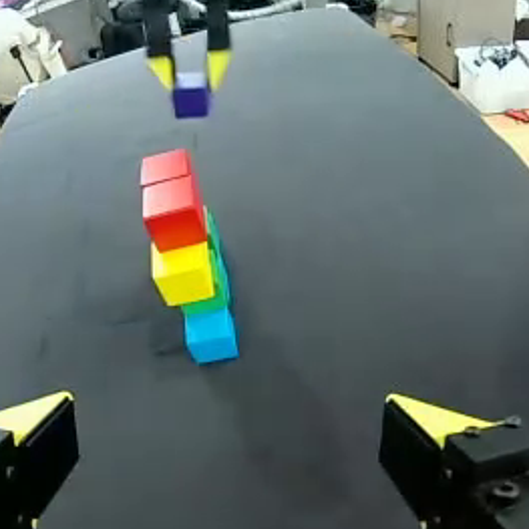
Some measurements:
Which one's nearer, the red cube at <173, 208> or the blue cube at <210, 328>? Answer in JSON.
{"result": "red cube"}

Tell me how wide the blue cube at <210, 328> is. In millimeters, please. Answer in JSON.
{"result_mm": 34}

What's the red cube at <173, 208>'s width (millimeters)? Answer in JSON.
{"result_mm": 33}

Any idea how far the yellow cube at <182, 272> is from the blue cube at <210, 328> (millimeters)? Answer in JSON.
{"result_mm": 56}

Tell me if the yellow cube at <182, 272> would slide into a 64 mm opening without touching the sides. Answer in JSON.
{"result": true}

